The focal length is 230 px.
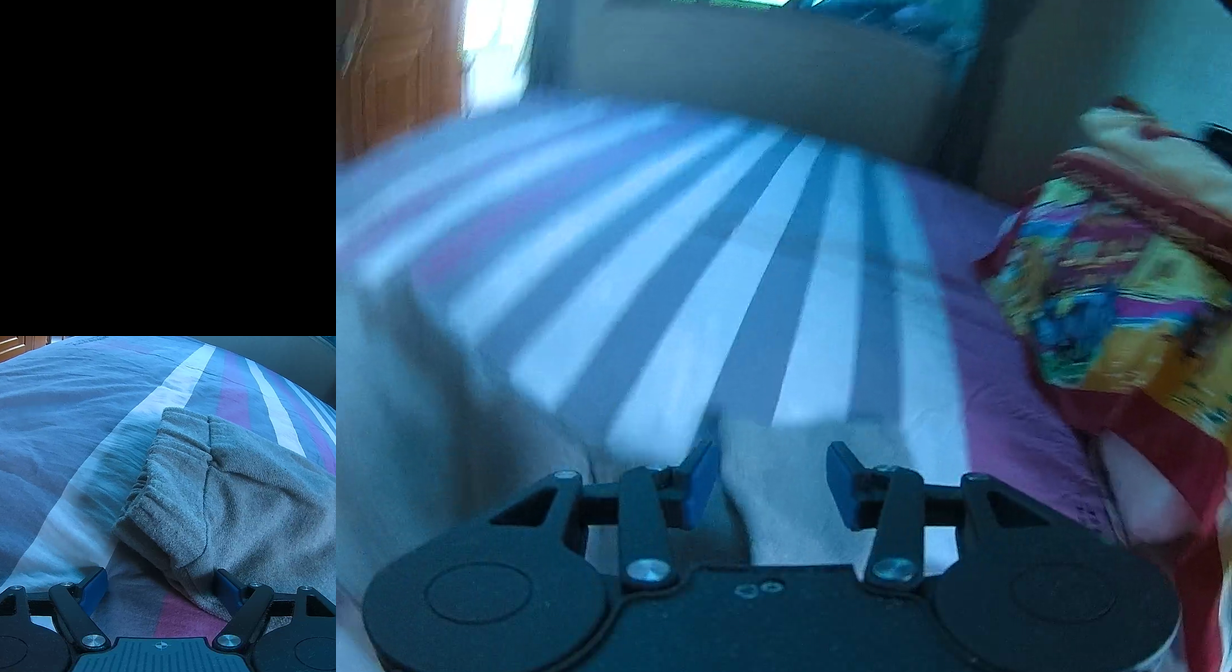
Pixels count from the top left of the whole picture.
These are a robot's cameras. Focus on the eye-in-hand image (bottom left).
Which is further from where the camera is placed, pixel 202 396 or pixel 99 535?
pixel 202 396

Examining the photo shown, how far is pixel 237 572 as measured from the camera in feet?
0.414

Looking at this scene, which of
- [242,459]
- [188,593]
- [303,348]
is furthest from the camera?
[303,348]

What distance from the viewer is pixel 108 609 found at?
0.370ft

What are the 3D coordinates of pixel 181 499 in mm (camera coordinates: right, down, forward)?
(7, -2, 129)

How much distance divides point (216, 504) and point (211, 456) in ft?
0.137

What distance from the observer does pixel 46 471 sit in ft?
0.510

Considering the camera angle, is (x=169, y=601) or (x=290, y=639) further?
(x=169, y=601)

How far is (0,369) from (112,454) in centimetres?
30.9

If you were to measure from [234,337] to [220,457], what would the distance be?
166.4cm

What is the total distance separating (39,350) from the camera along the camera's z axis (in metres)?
0.337

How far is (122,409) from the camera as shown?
0.236 m

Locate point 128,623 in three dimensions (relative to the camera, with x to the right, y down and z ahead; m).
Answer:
(-0.021, 0.064, 0.110)

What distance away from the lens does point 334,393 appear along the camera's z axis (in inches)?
52.65

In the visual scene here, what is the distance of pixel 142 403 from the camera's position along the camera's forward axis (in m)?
0.256

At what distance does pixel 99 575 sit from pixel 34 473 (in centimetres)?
9.9

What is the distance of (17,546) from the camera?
116 mm
